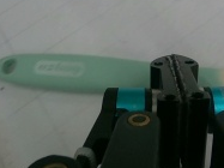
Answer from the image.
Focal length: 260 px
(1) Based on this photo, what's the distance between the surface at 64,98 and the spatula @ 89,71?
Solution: 0.017m
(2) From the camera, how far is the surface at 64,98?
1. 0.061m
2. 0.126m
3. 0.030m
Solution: 2
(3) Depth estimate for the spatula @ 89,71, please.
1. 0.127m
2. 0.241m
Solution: 1
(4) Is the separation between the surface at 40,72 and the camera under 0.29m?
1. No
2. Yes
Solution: 2
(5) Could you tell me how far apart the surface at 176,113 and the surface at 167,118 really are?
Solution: 0.003m
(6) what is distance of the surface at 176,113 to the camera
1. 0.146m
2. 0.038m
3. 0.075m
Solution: 3
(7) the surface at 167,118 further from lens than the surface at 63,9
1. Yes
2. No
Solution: 2
